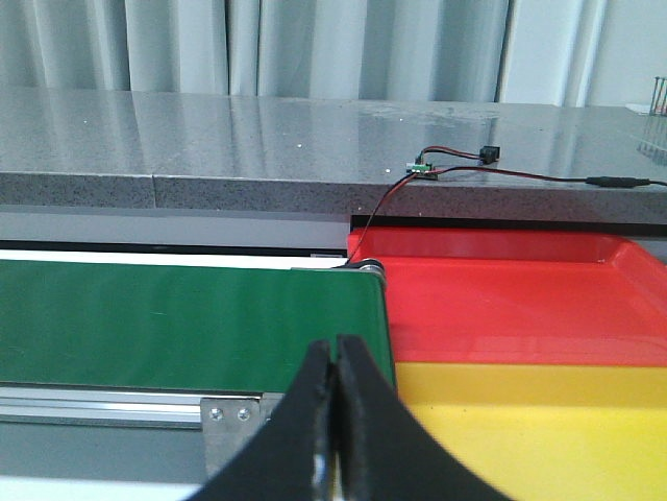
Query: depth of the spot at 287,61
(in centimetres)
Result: 120.3
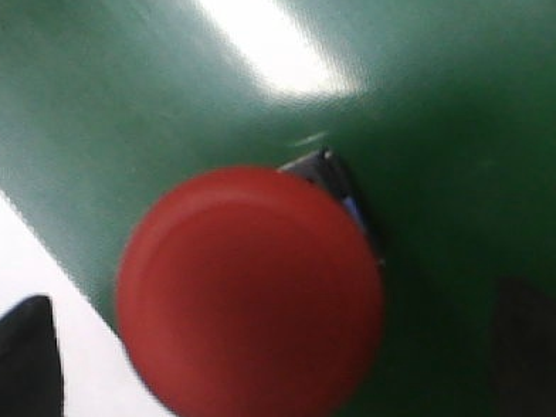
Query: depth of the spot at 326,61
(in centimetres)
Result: 16.6
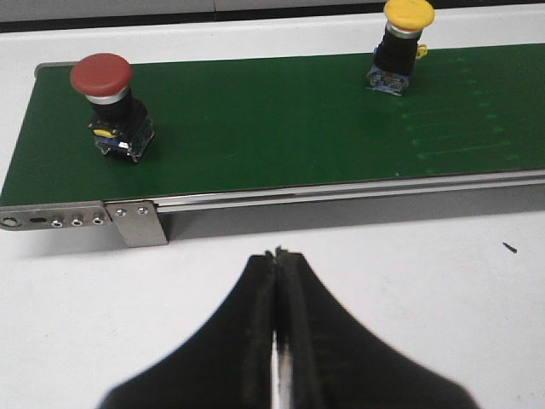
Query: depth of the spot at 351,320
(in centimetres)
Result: 8.0
